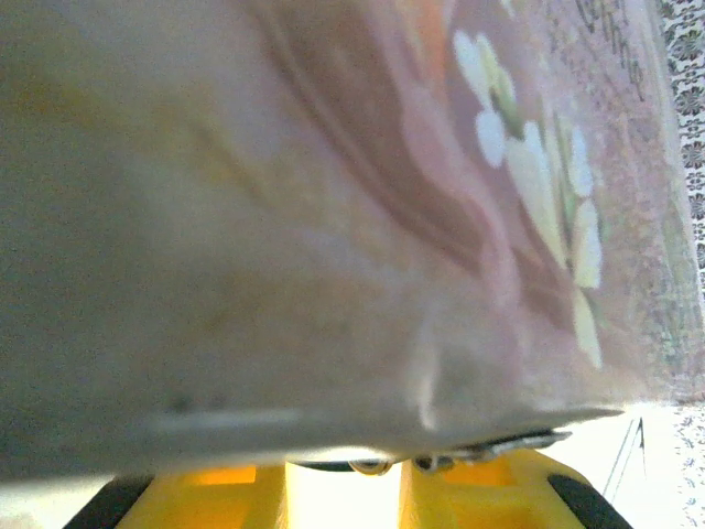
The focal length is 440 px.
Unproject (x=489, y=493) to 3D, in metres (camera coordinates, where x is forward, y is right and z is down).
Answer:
(0.060, 0.020, 0.031)

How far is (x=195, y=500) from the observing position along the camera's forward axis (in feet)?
0.20

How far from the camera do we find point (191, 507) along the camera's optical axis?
0.06 meters

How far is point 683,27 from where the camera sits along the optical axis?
476 millimetres

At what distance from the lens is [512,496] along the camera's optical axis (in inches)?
2.31

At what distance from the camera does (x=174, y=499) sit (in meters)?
0.06

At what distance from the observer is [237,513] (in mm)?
59

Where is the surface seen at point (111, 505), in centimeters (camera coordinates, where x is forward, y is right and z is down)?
(5.6, -3.1, 3.1)

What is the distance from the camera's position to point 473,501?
59mm

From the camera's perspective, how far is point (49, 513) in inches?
3.85

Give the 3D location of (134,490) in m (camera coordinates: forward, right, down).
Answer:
(0.060, -0.029, 0.031)

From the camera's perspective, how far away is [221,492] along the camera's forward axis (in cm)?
6.1
